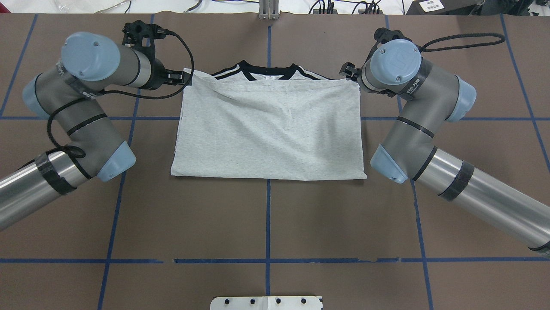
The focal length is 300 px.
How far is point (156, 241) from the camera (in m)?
0.769
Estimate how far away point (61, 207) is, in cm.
79.4
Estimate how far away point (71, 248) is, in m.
0.762
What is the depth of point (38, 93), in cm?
51.6
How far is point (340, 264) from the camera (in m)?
0.756
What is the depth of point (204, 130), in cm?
86.6
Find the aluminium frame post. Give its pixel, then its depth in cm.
(268, 9), 99.1 cm
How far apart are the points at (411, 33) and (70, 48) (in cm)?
98.3
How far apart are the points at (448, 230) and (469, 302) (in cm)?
17.2
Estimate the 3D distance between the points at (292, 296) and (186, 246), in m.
0.291
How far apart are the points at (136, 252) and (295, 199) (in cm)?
42.8
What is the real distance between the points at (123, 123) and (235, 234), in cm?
47.0
